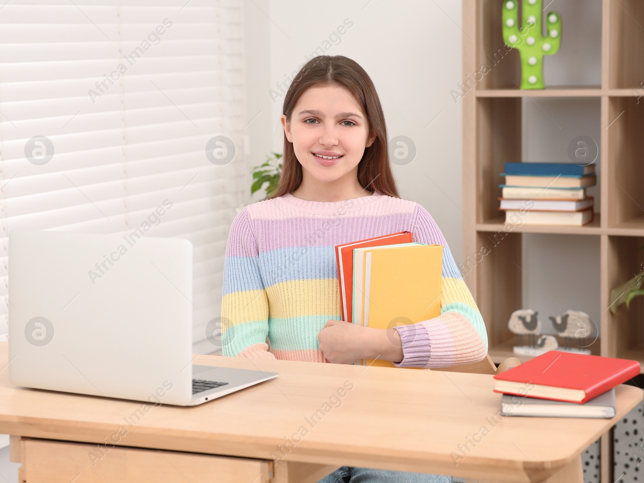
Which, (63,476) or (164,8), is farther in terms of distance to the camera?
(164,8)

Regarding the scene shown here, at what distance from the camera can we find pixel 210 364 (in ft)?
8.83

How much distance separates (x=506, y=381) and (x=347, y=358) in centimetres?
79

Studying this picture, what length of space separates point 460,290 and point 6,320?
1705mm

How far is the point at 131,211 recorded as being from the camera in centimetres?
518

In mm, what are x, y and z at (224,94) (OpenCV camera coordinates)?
(-385, -580, 6103)

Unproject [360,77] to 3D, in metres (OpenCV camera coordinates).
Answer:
(0.08, -0.36, 3.38)

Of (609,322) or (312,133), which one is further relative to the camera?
(609,322)

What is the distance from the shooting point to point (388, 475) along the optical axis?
2813 millimetres

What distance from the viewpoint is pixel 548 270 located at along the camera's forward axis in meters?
5.62

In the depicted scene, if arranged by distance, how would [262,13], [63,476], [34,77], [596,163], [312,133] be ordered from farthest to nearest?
[262,13] > [596,163] > [34,77] > [312,133] > [63,476]

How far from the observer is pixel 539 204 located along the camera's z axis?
5001mm

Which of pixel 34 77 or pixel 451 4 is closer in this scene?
pixel 34 77

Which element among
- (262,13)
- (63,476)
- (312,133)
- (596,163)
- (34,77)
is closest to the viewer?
(63,476)

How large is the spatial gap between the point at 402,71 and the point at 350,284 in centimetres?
299

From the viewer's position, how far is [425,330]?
286 cm

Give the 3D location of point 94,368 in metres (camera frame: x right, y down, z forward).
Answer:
(-0.34, 0.19, 2.28)

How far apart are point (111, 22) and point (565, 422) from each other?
330 centimetres

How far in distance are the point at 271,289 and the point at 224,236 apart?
284 cm

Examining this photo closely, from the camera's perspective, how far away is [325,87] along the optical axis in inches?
131

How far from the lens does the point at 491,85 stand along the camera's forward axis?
5.12 metres

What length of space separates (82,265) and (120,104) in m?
2.89

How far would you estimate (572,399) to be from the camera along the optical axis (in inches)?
79.6
